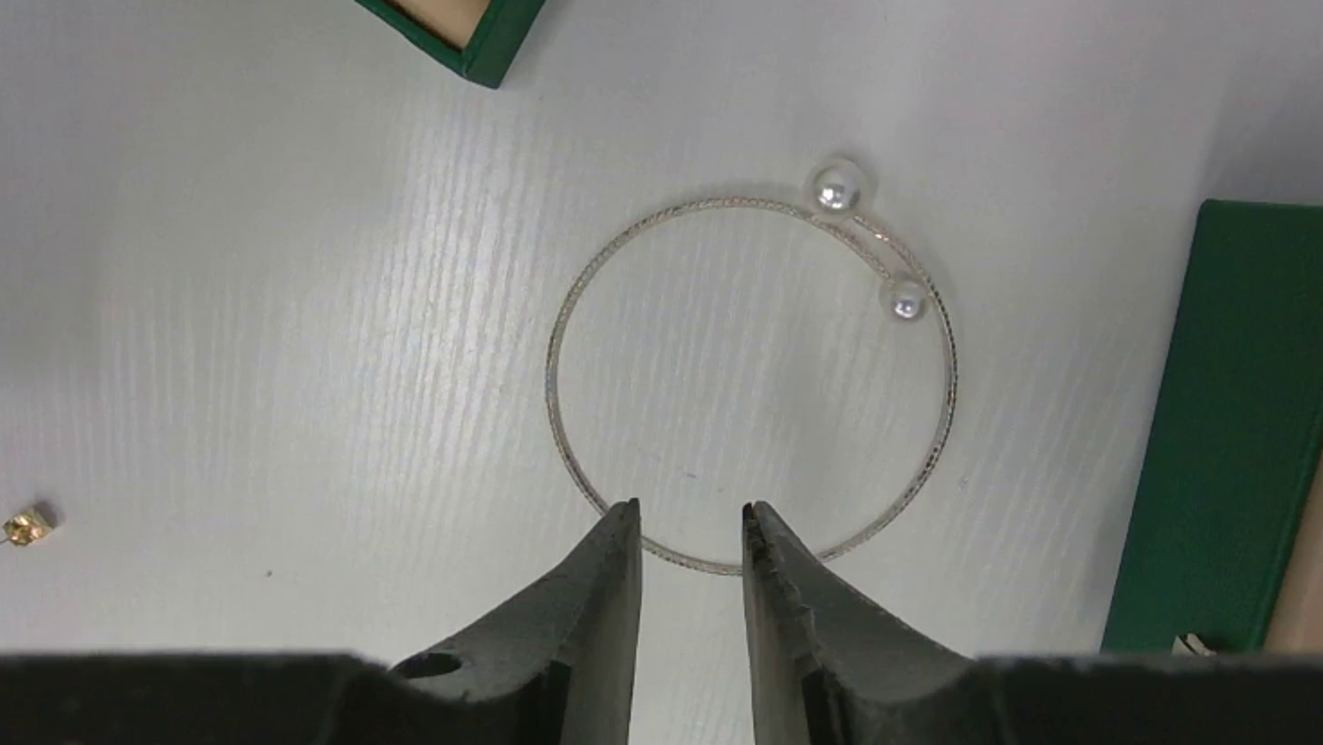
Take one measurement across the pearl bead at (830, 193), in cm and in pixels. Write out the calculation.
Physical size ≈ 1.5 cm
Edge pixels: (815, 210), (858, 166)
Size in pixels = √((858 − 815)² + (210 − 166)²) = 62 px
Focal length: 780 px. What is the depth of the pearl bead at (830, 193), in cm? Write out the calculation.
Distance from the camera = focal length × physical size / size in pixels = 780 × 1.5 / 62 = 18.9 cm
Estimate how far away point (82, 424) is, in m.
0.232
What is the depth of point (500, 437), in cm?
22.5
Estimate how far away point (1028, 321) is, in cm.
20.6
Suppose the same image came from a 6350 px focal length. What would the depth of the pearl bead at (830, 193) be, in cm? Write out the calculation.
Distance from the camera = focal length × physical size / size in pixels = 6350 × 1.5 / 62 = 153.6 cm
